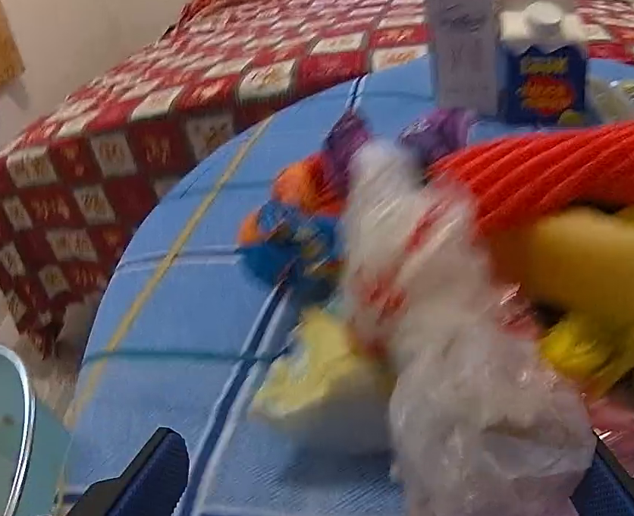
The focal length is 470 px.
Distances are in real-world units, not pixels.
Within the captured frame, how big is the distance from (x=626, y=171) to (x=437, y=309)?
106 millimetres

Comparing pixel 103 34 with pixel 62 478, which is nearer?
pixel 62 478

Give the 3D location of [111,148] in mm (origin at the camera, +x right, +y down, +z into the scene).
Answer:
(-354, -192, 735)

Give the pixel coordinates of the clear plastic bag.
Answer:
(480, 434)

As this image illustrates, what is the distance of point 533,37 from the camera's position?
30.8cm

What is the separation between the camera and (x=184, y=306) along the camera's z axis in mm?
239

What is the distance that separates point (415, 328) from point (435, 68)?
1.036 feet

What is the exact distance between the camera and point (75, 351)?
119.0 centimetres

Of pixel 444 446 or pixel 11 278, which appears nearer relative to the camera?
pixel 444 446

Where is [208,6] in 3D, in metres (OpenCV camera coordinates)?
(-0.539, -1.187, 1.944)

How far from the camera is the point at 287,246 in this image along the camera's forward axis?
16.8 centimetres

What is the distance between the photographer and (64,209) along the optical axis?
33.24 inches

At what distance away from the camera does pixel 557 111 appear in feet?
1.111

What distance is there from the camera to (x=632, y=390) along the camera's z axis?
0.131 m

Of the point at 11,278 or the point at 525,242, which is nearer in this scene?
the point at 525,242

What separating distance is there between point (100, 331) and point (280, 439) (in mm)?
134

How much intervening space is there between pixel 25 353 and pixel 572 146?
153.2cm

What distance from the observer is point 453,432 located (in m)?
0.086
